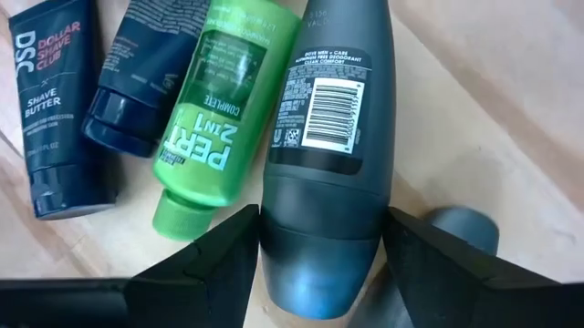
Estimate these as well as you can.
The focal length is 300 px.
- Someone faces the lens and wants the grey deodorant. Starting from the green Pert bottle near <224, 118>, which way should they reach, their right or left?
[A] left [B] right
- A
- Would shifting the grey deodorant to the left, in the camera's view, reduce its clearance from the green Pert bottle near <224, 118>?
[A] yes [B] no
- A
